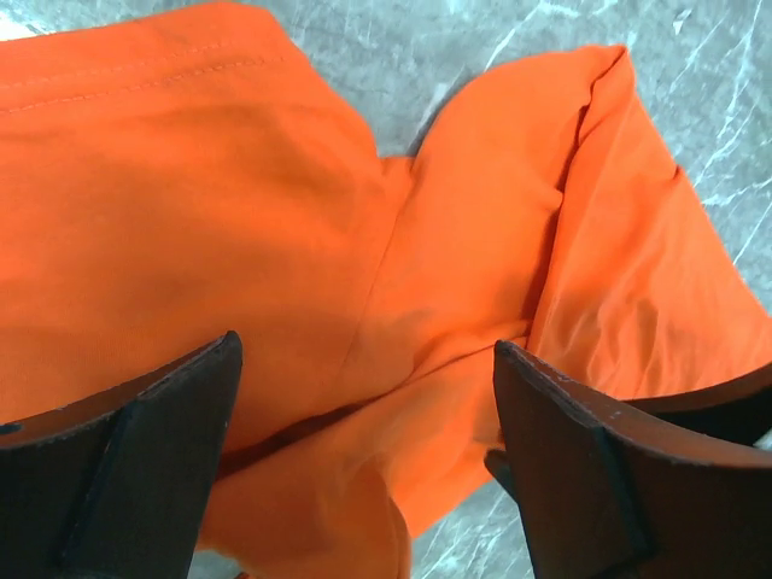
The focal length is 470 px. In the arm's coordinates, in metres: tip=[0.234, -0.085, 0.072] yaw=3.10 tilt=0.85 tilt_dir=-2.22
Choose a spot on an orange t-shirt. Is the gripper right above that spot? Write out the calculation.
Orange t-shirt: at (194, 192)
Where the gripper would land: (317, 321)
Offset right in the picture: about -0.039 m
Offset up in the picture: about 0.047 m
Picture right, in the arm's axes = (cos(yaw), sin(yaw)) = (cos(3.10), sin(3.10)) = (-0.999, 0.042)
Picture up, in the arm's axes = (-sin(yaw), cos(yaw)) = (-0.042, -0.999)
Move = offset right * picture right + offset up * picture up = -0.039 * (-0.999, 0.042) + 0.047 * (-0.042, -0.999) = (0.037, -0.049) m
Goal = tip + move = (0.234, -0.085) + (0.037, -0.049) = (0.271, -0.134) m
Length of the move = sqrt(0.037^2 + (-0.049)^2) = 0.061 m
Lined up (within 0.02 m)? 0.061 >= 0.02, so no
